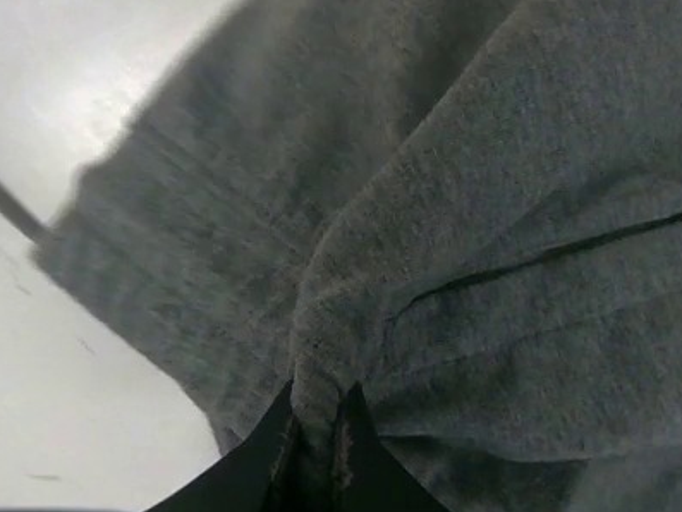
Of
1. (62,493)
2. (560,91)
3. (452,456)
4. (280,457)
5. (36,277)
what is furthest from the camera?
(62,493)

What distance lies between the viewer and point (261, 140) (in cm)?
19.5

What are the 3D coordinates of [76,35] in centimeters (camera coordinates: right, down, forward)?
(-8.1, -6.7, 21.3)

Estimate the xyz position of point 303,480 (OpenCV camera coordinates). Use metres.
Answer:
(-0.005, 0.031, 0.092)

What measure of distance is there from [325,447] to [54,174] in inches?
6.58

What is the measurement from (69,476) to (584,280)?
0.720 ft

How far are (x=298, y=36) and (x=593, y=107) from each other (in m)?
0.08

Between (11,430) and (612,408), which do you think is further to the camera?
(11,430)

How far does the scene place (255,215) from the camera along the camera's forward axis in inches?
7.75

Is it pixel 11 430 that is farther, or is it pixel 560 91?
pixel 11 430

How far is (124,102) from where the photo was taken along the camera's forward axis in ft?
0.72

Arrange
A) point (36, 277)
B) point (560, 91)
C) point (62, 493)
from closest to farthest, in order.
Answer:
point (560, 91), point (36, 277), point (62, 493)

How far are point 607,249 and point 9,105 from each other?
0.612 ft

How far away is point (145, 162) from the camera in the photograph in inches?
8.13

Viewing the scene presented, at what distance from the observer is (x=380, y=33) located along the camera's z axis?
18.1 centimetres

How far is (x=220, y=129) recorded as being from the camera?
0.20 meters

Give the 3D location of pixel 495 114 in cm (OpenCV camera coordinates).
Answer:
(3.5, -3.2, 15.5)

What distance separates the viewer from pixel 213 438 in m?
0.26

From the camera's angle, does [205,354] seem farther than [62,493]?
No

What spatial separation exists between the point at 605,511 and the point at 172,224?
15.3cm

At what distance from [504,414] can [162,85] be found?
0.14 m

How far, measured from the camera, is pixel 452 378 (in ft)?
0.57

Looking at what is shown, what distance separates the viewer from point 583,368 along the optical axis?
0.568 feet
